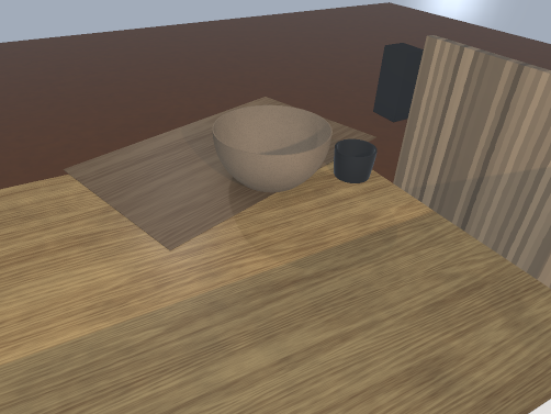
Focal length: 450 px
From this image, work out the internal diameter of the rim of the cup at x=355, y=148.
6 centimeters

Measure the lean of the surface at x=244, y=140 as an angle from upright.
29 degrees

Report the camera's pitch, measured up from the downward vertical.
56 degrees

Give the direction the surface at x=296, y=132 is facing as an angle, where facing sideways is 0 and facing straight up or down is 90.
20 degrees

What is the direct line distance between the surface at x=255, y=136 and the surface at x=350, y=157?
19 centimeters

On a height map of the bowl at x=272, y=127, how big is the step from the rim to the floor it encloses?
9 centimeters

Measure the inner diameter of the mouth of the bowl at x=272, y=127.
19 centimeters

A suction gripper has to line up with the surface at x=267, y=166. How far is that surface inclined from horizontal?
83 degrees

